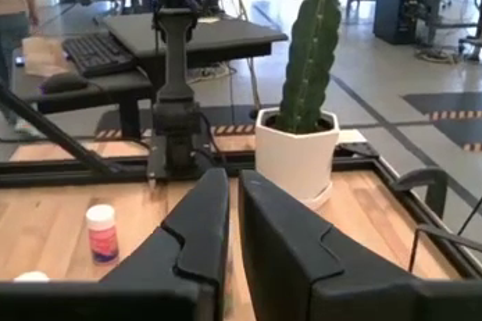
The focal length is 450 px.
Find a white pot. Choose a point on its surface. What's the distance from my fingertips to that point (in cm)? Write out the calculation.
Where the fingertips would meet: pixel (236, 187), depth ~ 10.9 cm
White pot: pixel (295, 156), depth ~ 69.2 cm
Ahead = object depth - fingertip depth = 69.2 - 10.9 = 58.3 cm
Right of the fingertips ~ 14.7 cm
Down from the fingertips ~ 5.2 cm
Total distance = sqrt(ahead**2 + right**2 + down**2) = sqrt(58.3**2 + 14.7**2 + 5.2**2) = 60.3 cm
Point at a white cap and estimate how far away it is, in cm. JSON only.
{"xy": [100, 214], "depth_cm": 61.9}
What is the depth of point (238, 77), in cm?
382.0
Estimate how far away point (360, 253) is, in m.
0.065
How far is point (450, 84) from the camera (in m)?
3.872
